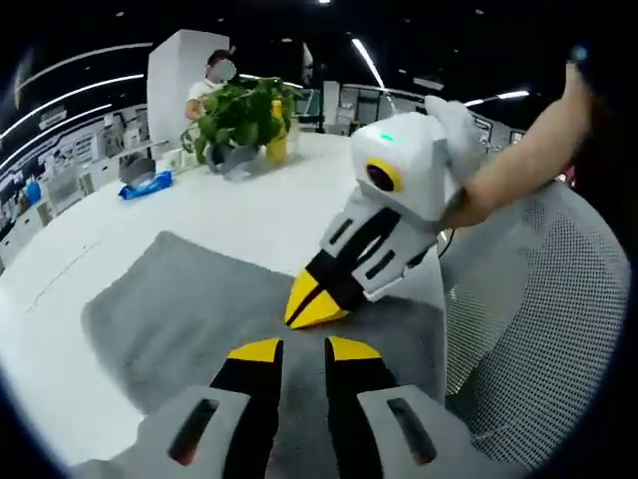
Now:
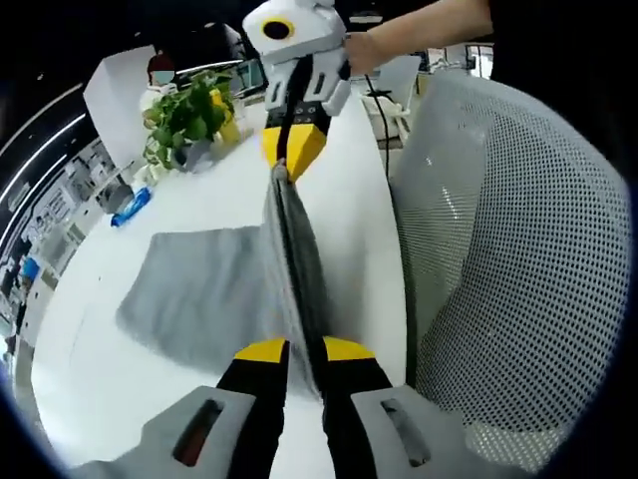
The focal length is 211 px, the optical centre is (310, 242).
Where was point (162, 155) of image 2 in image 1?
[200, 145]
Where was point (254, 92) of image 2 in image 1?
[309, 121]
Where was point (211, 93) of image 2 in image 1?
[273, 103]
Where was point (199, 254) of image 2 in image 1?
[212, 283]
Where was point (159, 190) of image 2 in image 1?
[182, 180]
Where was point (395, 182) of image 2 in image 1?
[449, 267]
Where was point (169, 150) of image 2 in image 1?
[209, 144]
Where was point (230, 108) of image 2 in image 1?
[287, 126]
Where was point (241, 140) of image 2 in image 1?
[286, 162]
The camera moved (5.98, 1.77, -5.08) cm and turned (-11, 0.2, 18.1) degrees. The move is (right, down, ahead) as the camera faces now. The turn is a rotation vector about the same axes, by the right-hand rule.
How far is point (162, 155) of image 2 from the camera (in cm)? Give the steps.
Match in image 1: (200, 145)
Lens distortion: too large to triangulate
Depth ≈ 52.6 cm
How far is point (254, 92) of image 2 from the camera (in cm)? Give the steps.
Match in image 1: (309, 121)
Lens distortion: too large to triangulate
Depth ≈ 152.9 cm
